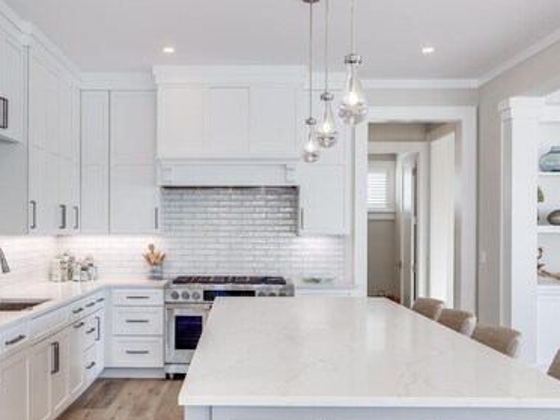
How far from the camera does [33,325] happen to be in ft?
11.0

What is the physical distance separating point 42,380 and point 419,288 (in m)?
5.26

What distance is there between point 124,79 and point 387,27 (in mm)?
2472

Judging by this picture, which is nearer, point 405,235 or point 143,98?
point 143,98

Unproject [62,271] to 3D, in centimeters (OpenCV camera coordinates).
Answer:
(-196, 55, 531)

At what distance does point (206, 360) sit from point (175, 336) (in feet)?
10.6

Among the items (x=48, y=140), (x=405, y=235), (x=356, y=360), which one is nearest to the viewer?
(x=356, y=360)

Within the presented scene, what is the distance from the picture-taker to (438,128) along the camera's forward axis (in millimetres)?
7159

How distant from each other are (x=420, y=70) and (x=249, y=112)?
1548 mm

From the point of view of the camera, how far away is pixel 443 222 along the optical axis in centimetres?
747

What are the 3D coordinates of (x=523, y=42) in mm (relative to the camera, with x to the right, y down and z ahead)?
(1806, -1246, 4794)

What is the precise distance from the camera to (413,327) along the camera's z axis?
9.68 feet

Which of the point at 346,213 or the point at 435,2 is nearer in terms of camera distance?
the point at 435,2

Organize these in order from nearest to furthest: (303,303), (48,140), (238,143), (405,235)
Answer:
(303,303)
(48,140)
(238,143)
(405,235)

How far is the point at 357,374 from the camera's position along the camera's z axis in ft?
6.32

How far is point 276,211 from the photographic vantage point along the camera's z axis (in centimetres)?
591

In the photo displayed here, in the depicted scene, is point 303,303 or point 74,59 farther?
point 74,59

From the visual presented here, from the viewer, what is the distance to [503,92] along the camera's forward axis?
5.39 metres

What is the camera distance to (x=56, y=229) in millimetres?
4769

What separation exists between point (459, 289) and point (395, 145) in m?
2.21

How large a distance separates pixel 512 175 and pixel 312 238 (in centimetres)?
183

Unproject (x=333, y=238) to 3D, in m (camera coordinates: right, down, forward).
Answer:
(0.51, 0.28, 5.92)

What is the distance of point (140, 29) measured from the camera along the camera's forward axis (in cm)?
431
